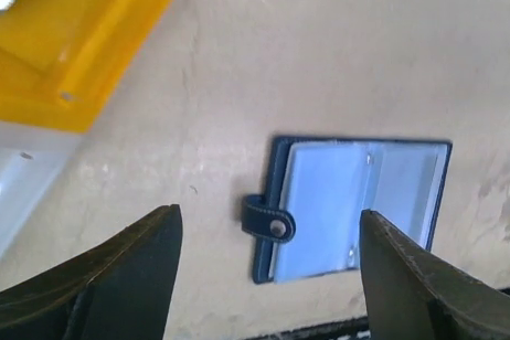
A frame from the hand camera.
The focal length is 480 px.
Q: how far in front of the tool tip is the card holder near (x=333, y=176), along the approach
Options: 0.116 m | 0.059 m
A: 0.116 m
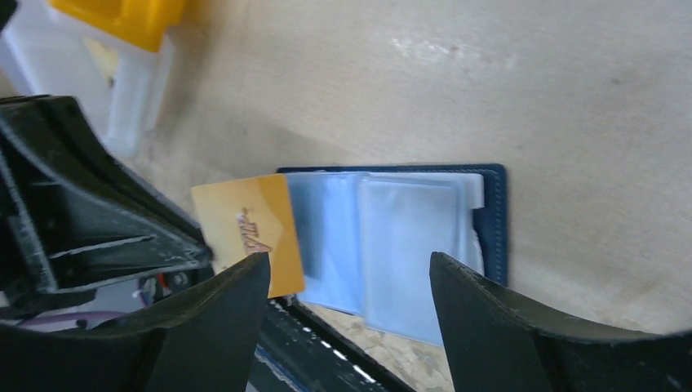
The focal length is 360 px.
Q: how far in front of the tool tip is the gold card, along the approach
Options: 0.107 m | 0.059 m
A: 0.059 m
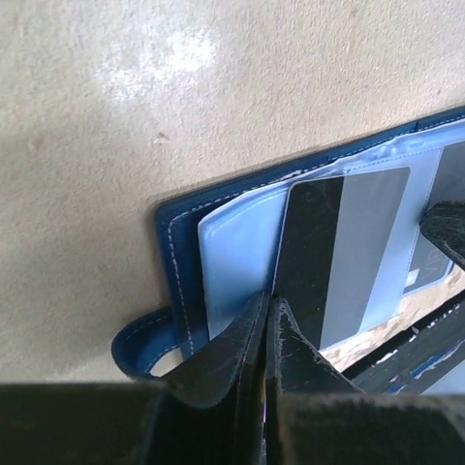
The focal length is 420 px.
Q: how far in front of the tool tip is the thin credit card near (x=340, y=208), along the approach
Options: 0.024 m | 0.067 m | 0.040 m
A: 0.024 m
